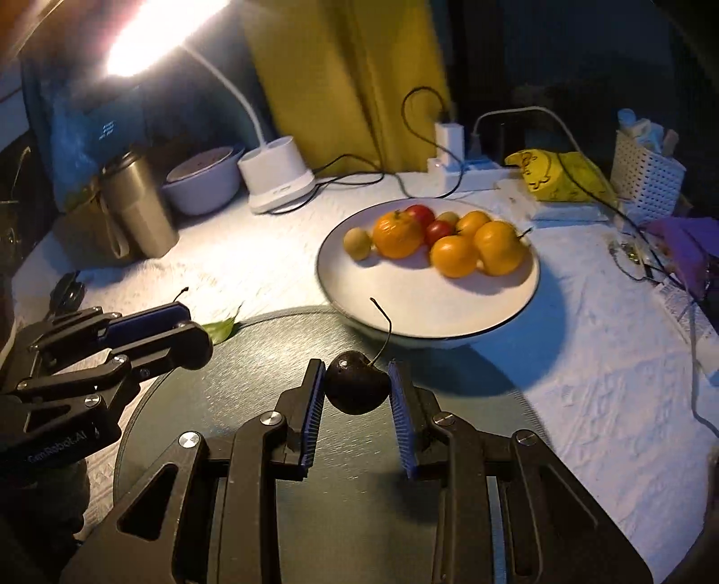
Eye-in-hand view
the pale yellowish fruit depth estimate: 23.5 cm
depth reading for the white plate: 20.2 cm
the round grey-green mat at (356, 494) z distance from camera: 12.2 cm
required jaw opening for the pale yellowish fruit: 2.7 cm
